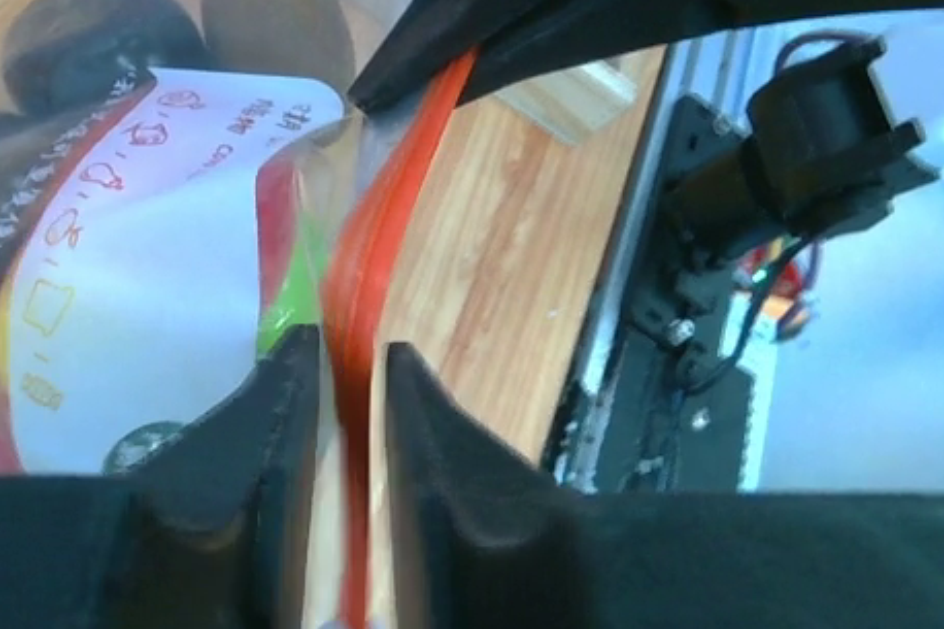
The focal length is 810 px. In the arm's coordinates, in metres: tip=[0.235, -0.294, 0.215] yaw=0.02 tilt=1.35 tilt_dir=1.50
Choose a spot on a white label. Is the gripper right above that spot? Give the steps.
White label: at (137, 291)
Where the gripper would land: (348, 348)
Offset right in the picture ≈ -0.037 m
Offset up in the picture ≈ 0.012 m
Picture right, in the arm's axes = (cos(yaw), sin(yaw)) = (cos(0.02), sin(0.02)) = (1.000, 0.020)
Picture up, in the arm's axes = (-sin(yaw), cos(yaw)) = (-0.020, 1.000)
Move = offset right * picture right + offset up * picture up = -0.037 * (1.000, 0.020) + 0.012 * (-0.020, 1.000) = (-0.037, 0.011) m
New position = tip + move = (0.235, -0.294) + (-0.037, 0.011) = (0.198, -0.283) m
Length of the move = sqrt((-0.037)^2 + 0.011^2) = 0.039 m
Lined up (within 0.02 m)? 0.039 >= 0.02, so no
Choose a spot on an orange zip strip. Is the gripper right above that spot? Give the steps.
Orange zip strip: at (355, 283)
Where the gripper would land: (348, 348)
Offset right in the picture ≈ -0.007 m
Offset up in the picture ≈ 0.004 m
Picture right, in the arm's axes = (cos(yaw), sin(yaw)) = (cos(0.02), sin(0.02)) = (1.000, 0.020)
Picture up, in the arm's axes = (-sin(yaw), cos(yaw)) = (-0.020, 1.000)
Move = offset right * picture right + offset up * picture up = -0.007 * (1.000, 0.020) + 0.004 * (-0.020, 1.000) = (-0.007, 0.004) m
New position = tip + move = (0.235, -0.294) + (-0.007, 0.004) = (0.228, -0.290) m
Length of the move = sqrt((-0.007)^2 + 0.004^2) = 0.008 m
Lined up (within 0.02 m)? 0.008 < 0.02, so yes
